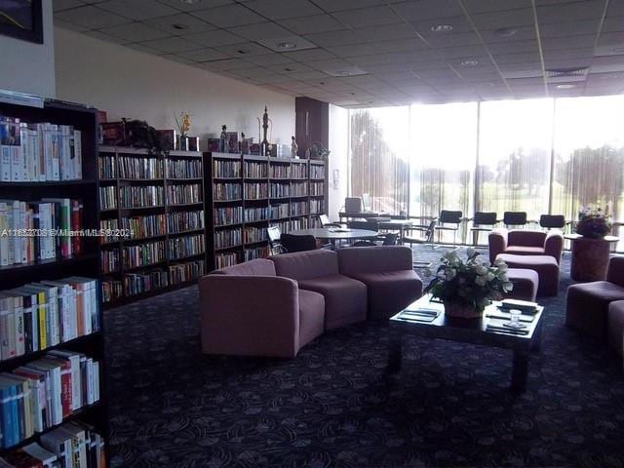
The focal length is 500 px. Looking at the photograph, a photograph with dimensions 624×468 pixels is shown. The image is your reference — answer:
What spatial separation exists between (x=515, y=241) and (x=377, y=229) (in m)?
2.31

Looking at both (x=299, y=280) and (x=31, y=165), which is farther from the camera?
(x=299, y=280)

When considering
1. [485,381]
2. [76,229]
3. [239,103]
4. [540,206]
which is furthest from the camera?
[540,206]

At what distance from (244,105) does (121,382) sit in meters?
6.58

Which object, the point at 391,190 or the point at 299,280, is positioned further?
the point at 391,190

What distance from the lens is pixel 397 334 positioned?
4.05 m

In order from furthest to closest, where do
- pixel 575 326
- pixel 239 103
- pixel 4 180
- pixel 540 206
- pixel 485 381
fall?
pixel 540 206 → pixel 239 103 → pixel 575 326 → pixel 485 381 → pixel 4 180

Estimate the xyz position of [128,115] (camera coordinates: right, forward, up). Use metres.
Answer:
(-2.53, 6.95, 1.63)

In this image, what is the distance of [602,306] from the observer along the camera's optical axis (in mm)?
4898

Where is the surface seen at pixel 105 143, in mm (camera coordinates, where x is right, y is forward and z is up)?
(-2504, 6125, 1095)

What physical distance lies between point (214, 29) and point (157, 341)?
3.69 metres

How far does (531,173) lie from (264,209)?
605cm

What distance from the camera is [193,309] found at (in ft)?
20.0

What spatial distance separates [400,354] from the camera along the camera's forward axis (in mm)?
4133

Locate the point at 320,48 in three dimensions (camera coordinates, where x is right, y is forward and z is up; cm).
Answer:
(11, 691, 254)

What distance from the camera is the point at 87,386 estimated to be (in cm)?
260

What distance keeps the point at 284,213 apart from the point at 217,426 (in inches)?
265

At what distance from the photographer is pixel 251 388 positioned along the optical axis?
12.5 feet

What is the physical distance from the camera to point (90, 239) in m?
2.66

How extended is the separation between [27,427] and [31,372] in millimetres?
239

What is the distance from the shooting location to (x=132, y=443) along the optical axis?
9.99ft

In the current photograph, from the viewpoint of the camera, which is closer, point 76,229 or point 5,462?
point 5,462

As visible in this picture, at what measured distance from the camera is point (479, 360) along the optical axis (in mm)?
4434
